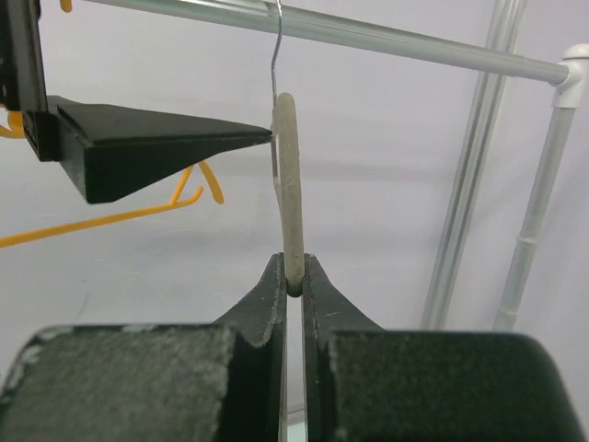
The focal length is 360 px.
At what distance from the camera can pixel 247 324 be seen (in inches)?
3.12

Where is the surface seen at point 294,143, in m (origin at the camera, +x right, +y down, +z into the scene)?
(-0.001, -0.025, 0.111)

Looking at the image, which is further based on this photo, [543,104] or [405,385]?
[543,104]

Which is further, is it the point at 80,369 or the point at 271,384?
the point at 271,384

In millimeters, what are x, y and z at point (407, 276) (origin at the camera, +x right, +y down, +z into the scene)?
(207, 102, 685)

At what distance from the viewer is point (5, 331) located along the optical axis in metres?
0.439

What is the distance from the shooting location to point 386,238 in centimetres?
63.8

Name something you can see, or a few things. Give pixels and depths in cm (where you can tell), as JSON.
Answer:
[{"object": "metal rack rail", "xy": [396, 39], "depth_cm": 30.3}, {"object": "orange hanger", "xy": [97, 222]}]

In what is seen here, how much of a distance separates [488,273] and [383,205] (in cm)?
22.9

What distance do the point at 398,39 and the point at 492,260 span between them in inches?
18.42

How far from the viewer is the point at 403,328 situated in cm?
72.4

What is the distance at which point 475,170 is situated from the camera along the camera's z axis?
0.622m

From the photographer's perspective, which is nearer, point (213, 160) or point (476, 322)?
point (213, 160)

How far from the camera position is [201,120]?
15.3 centimetres

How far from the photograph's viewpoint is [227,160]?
49.0 centimetres

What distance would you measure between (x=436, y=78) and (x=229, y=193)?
1.240 feet

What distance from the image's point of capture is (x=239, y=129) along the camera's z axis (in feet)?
0.518

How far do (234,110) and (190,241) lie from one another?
7.41 inches
